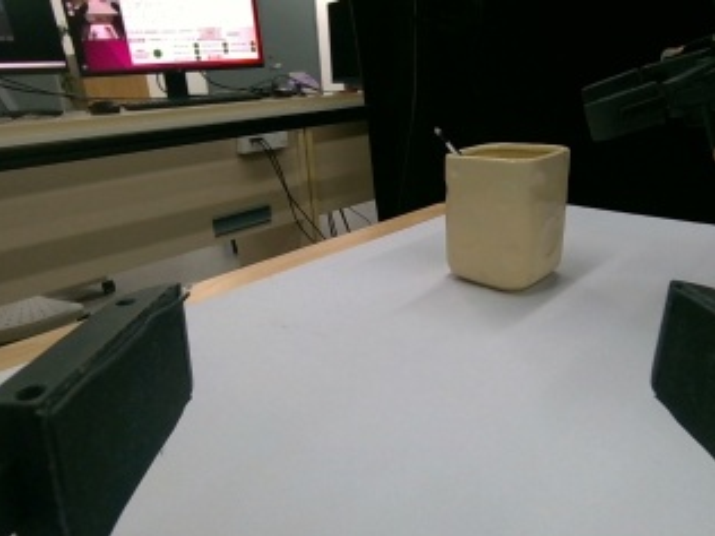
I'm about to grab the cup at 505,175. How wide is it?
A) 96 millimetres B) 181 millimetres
A)
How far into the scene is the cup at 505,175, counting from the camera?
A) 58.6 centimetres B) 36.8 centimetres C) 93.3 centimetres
B)
